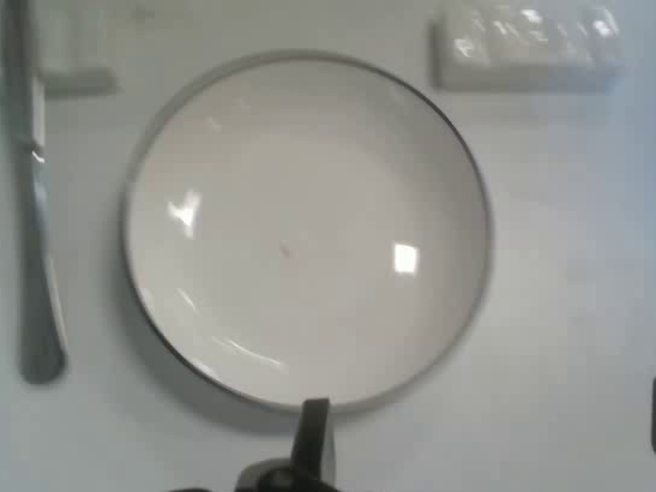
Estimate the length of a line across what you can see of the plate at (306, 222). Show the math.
Physical size ≈ 18.2 cm
Edge pixels: (125, 231), (488, 231)
Size in the image = 488 − 125 = 363 px
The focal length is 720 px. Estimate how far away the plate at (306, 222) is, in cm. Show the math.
Distance from the camera = focal length × physical size / size in the image = 720 × 18.2 / 363 = 36.1 cm
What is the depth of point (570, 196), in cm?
41.3
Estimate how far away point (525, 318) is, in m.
0.392
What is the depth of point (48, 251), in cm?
37.4
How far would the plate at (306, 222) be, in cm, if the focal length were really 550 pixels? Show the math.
Distance from the camera = focal length × physical size / size in the image = 550 × 18.2 / 363 = 27.6 cm
